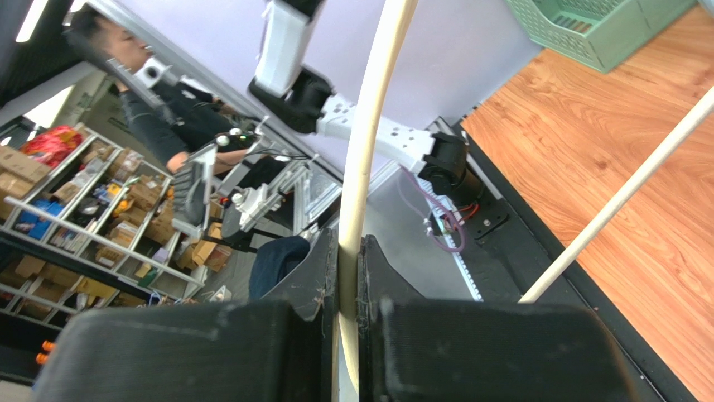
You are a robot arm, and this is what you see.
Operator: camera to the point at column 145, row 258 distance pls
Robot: Approximately 393.2 centimetres
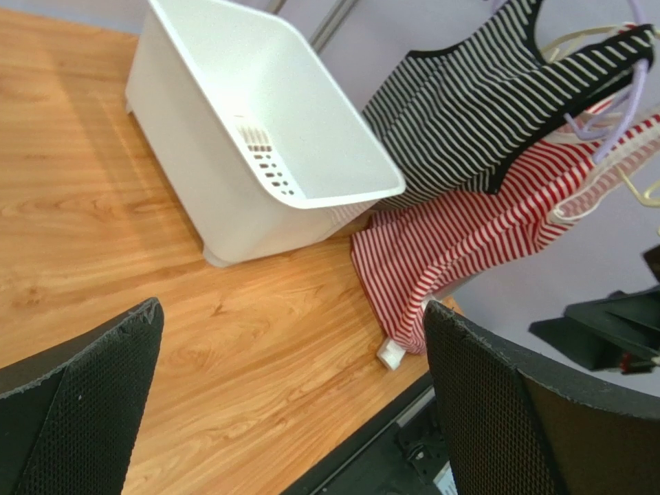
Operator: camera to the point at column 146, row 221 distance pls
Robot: Approximately 52.6 centimetres
